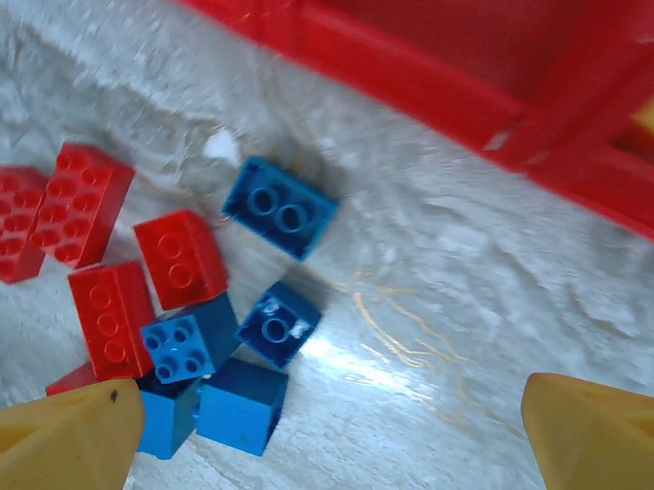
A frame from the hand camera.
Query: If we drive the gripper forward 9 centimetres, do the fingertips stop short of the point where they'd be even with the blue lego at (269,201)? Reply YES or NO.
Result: YES
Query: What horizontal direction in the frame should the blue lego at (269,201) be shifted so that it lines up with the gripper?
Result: Right
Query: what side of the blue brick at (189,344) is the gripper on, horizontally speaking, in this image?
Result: Right
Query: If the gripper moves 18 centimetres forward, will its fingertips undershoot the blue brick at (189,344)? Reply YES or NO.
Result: NO
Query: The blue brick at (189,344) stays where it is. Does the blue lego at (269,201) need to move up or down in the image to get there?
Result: Down
